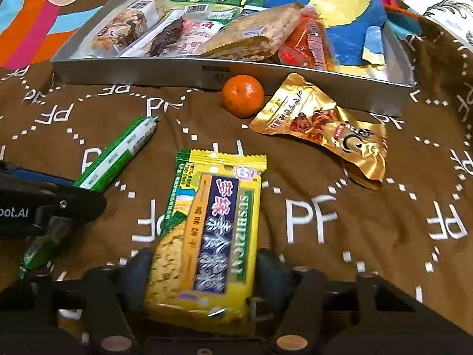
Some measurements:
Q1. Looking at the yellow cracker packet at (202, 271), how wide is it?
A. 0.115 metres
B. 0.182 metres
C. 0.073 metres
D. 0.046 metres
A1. D

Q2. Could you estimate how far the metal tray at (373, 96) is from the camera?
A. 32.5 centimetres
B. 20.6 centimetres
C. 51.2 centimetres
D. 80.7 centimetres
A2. B

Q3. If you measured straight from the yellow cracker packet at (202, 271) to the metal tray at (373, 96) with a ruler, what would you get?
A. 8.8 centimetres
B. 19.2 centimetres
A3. B

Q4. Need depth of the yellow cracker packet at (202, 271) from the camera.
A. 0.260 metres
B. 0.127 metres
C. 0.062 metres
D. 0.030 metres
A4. B

